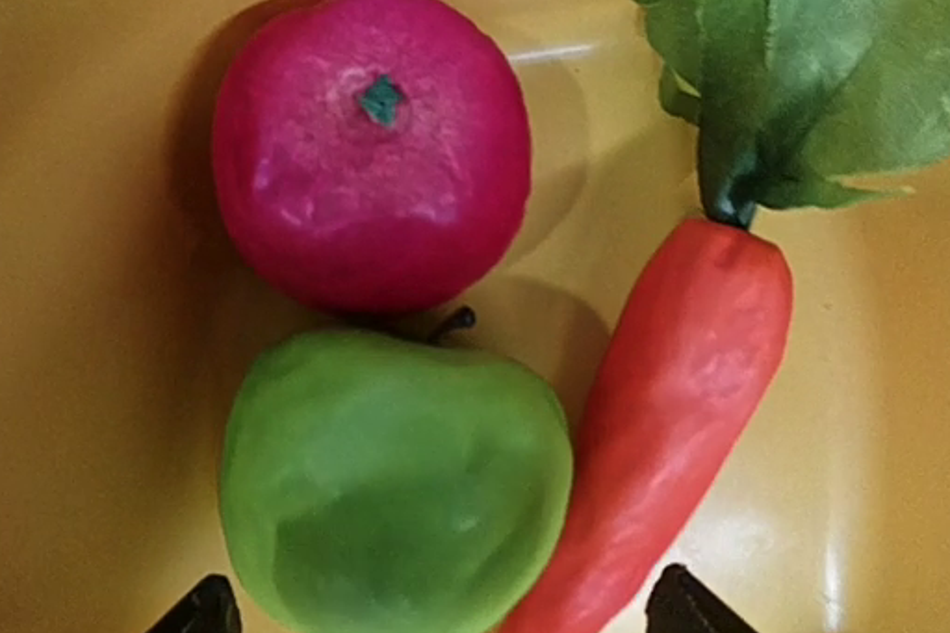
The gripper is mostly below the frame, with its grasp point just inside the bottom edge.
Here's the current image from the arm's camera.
Input: How far left or right of the fingertips is the green apple?
Output: 9mm left
Input: Quick check: fingertips to the green apple, along the approach axis, how far?
Output: 19mm
Input: In the wrist cam view, is the green apple up or down from where the gripper points, and by how much?
Output: 13mm up
